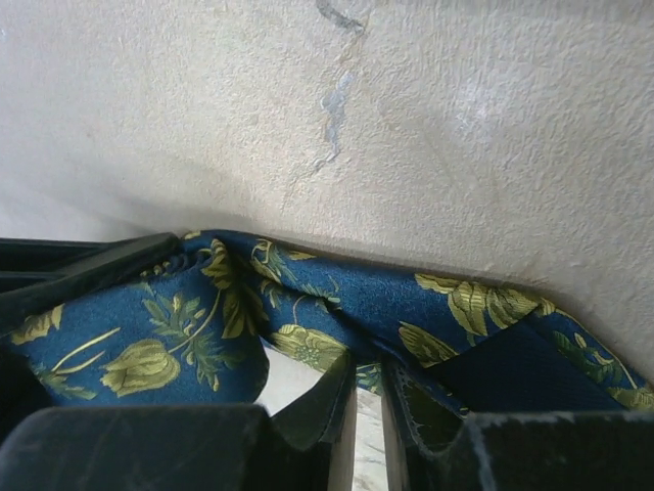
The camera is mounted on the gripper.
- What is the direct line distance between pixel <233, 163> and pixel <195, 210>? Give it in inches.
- 1.5 inches
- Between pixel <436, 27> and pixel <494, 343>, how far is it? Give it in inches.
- 2.9 inches
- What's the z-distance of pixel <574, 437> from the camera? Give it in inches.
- 1.2 inches
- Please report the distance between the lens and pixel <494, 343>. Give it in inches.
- 4.2 inches
